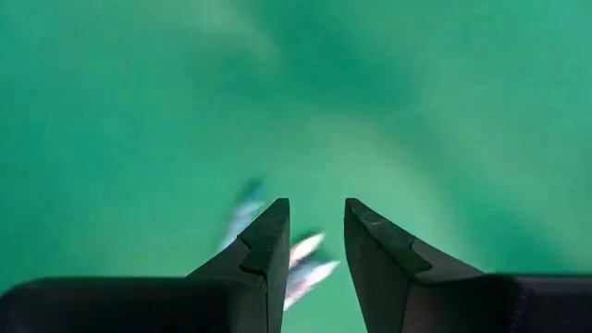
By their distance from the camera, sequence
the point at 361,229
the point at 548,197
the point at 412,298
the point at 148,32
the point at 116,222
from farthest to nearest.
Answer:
the point at 116,222 → the point at 548,197 → the point at 148,32 → the point at 361,229 → the point at 412,298

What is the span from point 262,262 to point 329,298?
0.168 metres

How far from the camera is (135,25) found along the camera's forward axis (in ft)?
0.469

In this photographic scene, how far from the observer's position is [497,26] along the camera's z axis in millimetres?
136

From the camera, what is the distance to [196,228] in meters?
0.192

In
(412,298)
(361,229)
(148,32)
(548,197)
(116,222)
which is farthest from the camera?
(116,222)

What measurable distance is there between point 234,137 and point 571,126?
0.175m

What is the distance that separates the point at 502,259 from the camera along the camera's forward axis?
0.190m

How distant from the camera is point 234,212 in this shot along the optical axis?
18.5 cm

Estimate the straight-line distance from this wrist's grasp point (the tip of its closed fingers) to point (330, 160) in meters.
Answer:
0.063

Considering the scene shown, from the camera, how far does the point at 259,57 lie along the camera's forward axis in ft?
0.481

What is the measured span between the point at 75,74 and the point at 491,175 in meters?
0.230

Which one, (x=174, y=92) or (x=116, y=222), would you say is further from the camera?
(x=116, y=222)

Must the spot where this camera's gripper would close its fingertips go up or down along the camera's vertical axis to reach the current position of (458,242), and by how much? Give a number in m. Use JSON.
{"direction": "down", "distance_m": 0.030}

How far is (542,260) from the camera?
0.188 meters

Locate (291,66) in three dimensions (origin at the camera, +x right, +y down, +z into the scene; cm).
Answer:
(-0.2, -4.8, 14.7)

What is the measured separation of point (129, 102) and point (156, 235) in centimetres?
8.8

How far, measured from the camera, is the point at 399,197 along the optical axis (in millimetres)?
175

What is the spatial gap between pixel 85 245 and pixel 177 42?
0.506ft

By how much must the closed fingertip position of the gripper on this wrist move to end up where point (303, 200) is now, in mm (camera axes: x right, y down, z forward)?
(-6, 2, 70)

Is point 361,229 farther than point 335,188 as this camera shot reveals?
No

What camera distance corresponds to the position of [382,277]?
73 millimetres

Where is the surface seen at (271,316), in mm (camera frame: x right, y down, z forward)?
(-5, 33, 64)

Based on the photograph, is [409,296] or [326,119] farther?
[326,119]

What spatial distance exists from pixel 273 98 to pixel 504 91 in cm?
11.5

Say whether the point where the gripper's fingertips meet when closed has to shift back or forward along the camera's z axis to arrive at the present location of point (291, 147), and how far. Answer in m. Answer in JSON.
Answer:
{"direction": "forward", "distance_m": 0.056}

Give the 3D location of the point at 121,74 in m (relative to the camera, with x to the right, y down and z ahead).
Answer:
(-0.089, -0.046, 0.153)
